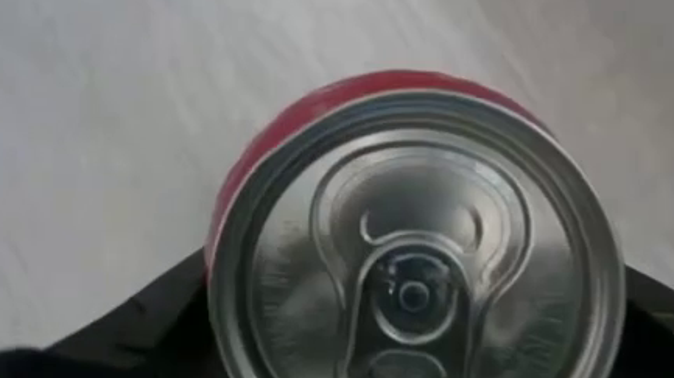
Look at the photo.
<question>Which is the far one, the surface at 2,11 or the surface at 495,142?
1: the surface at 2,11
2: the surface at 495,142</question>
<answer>1</answer>
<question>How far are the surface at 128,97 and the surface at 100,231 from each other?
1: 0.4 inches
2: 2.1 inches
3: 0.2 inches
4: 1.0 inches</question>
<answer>2</answer>
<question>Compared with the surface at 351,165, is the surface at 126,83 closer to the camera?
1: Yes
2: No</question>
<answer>2</answer>
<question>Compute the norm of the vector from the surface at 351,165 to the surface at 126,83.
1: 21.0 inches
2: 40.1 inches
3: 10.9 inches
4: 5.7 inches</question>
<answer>4</answer>
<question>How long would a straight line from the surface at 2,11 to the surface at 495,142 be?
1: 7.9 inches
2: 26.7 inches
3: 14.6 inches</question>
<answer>1</answer>
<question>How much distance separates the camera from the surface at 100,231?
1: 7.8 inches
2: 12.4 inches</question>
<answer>1</answer>
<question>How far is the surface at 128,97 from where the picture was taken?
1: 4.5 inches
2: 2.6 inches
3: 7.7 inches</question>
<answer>3</answer>
